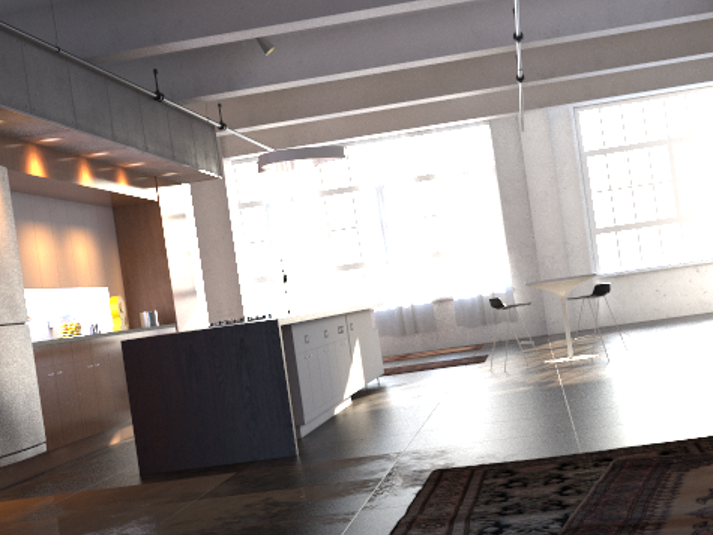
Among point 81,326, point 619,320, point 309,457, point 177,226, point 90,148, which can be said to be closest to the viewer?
point 309,457

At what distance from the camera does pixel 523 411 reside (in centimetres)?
1010

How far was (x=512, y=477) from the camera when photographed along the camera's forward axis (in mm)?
6602

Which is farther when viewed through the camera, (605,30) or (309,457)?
(605,30)

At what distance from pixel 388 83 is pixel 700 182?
756 centimetres

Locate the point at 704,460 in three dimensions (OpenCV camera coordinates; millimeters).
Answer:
(1655, 917, 6287)

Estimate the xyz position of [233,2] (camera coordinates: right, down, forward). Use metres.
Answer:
(-1.07, -2.29, 11.65)

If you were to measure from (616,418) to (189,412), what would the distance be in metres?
2.94

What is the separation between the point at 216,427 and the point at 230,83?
622 cm

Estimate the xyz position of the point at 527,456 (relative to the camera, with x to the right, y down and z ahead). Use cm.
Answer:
(97, 107, 749)

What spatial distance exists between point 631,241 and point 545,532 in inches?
714

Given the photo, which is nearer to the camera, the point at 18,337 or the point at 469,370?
the point at 18,337

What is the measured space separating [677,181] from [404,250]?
4759mm

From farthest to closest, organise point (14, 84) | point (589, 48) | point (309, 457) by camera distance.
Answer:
point (589, 48) > point (14, 84) > point (309, 457)

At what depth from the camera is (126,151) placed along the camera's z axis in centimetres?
1262

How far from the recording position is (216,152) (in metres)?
16.1

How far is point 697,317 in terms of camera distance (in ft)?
69.2

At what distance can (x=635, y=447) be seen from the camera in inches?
282

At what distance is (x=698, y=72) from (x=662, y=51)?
298 cm

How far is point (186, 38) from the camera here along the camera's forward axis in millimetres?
11708

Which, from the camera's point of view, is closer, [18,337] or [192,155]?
[18,337]

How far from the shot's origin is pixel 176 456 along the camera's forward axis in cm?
930

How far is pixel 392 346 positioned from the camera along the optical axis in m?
22.9
